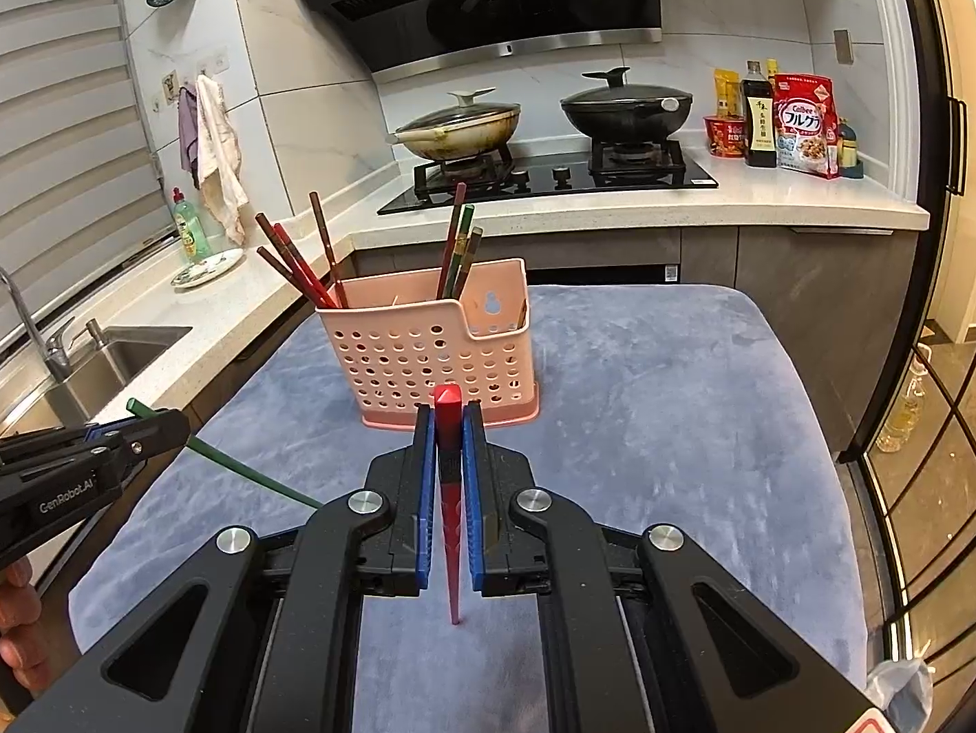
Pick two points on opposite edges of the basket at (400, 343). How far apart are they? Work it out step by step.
Physical size ≈ 17.8 cm
Opposite edges: (340, 362), (529, 339)
Size in pixels = sqrt((529 - 340)^2 + (362 - 339)^2) = 190 px
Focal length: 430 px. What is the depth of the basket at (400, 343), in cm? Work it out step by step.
Distance = focal length * physical size / size in pixels = 430 * 17.8 / 190 = 40.3 cm
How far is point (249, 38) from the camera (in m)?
0.73
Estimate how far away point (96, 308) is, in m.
0.79
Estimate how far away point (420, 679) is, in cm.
20.4
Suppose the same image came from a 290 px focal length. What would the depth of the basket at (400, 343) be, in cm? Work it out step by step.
Distance = focal length * physical size / size in pixels = 290 * 17.8 / 190 = 27.2 cm
